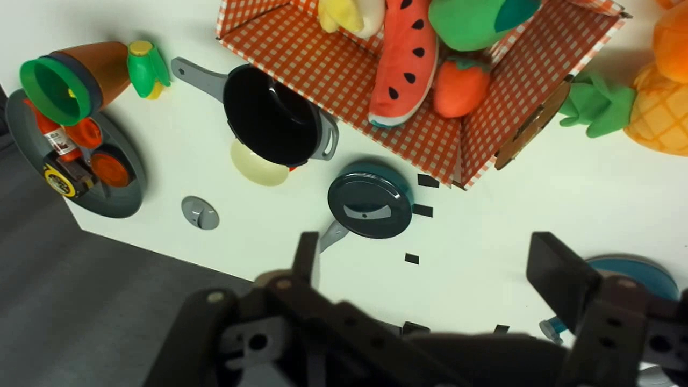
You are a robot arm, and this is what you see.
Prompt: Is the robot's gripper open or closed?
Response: Open

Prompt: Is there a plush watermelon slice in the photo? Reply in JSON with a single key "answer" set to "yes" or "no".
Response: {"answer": "yes"}

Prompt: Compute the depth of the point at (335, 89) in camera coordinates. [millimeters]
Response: 376

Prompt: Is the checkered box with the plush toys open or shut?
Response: Open

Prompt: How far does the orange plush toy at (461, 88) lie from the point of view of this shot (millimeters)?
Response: 359

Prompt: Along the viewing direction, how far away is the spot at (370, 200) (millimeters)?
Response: 502

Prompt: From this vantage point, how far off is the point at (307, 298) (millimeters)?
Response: 109

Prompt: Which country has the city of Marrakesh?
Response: Morocco

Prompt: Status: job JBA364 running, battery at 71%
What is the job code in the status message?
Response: JBA364

